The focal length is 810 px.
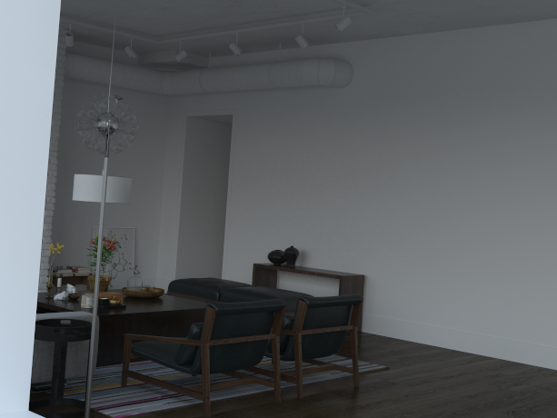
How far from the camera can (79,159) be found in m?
10.4

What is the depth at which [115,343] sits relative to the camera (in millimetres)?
6398

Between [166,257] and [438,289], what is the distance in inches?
175

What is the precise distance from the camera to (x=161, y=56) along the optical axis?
1061 centimetres

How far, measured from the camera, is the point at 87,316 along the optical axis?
5.41 m

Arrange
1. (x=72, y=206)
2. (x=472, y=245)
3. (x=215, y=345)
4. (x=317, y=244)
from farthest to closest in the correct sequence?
1. (x=72, y=206)
2. (x=317, y=244)
3. (x=472, y=245)
4. (x=215, y=345)

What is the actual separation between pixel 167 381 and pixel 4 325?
330cm

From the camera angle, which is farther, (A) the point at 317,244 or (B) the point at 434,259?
(A) the point at 317,244

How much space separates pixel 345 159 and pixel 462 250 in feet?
5.96

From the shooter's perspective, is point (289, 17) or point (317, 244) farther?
point (317, 244)

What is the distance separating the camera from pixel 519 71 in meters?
7.57

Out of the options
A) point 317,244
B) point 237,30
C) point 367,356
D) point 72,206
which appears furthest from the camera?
point 72,206

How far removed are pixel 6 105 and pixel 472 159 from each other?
19.4ft

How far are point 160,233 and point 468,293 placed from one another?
16.4 ft

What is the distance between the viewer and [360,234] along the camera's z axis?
350 inches

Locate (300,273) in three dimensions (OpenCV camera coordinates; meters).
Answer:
(0.24, 0.70, 8.91)

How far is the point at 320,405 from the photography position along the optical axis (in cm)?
551

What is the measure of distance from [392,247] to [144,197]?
13.3 ft

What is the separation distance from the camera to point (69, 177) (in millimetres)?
10357

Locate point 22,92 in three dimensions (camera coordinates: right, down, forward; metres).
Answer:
(-0.86, -0.40, 2.75)

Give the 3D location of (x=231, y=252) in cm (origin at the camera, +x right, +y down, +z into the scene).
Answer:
(-60, 55, 1035)

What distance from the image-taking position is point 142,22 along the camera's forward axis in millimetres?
8862

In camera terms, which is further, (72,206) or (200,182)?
(200,182)
